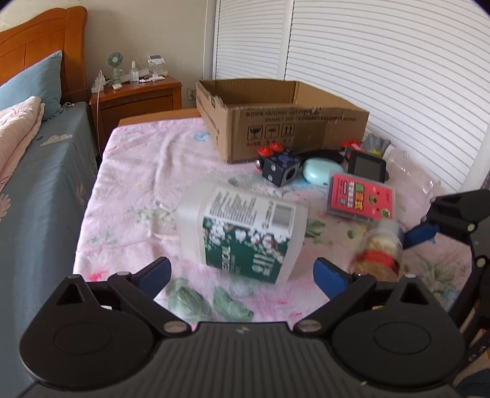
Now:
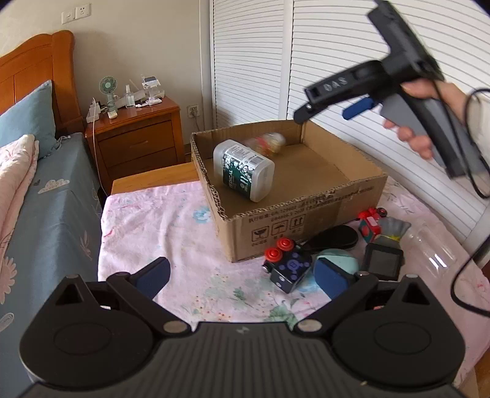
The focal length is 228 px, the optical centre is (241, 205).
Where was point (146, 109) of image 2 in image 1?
[149, 84]
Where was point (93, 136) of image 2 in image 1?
[97, 104]
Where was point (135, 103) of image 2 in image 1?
[139, 78]
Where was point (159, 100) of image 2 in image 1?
[162, 77]
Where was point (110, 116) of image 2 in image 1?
[115, 87]
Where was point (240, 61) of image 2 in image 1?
[242, 46]
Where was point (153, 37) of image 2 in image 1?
[161, 21]
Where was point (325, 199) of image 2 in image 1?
[312, 114]
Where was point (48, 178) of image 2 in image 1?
[51, 134]
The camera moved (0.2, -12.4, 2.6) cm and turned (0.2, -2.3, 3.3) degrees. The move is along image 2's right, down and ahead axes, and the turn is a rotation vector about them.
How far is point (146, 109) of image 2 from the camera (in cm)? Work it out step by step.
In image 1: (149, 84)
Lens distortion: too large to triangulate
Depth ≈ 98.8 cm
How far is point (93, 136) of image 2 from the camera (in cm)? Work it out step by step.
In image 1: (97, 104)
Lens distortion: too large to triangulate
Depth ≈ 84.6 cm
